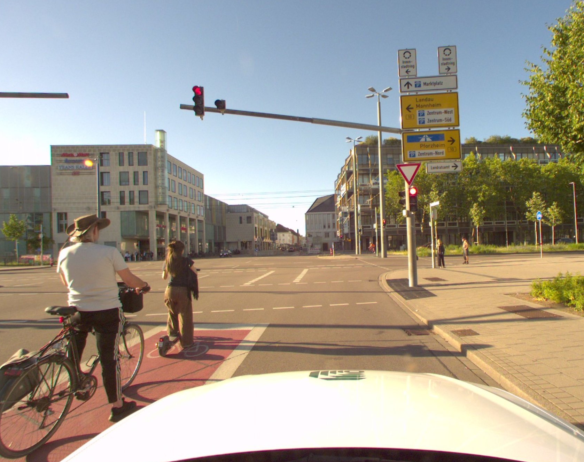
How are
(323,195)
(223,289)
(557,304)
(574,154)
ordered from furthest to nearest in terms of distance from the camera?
(323,195)
(223,289)
(574,154)
(557,304)

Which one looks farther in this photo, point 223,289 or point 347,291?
point 223,289

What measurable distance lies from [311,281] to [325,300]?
4567 millimetres

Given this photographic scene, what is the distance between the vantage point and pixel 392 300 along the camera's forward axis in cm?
842

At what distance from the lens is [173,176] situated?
244ft

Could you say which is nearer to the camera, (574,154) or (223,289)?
(574,154)

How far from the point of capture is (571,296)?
19.8 ft

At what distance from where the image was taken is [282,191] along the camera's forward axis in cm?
3449

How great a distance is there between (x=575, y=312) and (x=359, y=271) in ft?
39.1

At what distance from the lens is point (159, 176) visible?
66233 mm

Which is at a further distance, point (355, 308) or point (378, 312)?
point (355, 308)

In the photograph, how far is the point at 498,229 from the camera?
208 ft

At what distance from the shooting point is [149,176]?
215ft

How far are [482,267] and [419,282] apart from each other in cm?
689

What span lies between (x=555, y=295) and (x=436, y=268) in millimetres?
10554

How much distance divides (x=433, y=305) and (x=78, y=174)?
238 feet

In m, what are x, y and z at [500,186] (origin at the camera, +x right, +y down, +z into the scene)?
(35.37, -7.51, 53.50)

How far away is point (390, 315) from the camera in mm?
6757

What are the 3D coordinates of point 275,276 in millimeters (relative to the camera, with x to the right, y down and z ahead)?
(-686, 2161, 16285)

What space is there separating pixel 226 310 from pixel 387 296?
168 inches

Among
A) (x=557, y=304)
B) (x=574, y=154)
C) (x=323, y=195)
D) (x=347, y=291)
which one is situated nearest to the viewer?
(x=557, y=304)

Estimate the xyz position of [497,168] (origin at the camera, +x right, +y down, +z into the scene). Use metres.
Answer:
(35.76, -10.66, 55.01)

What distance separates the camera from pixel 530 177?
171 feet
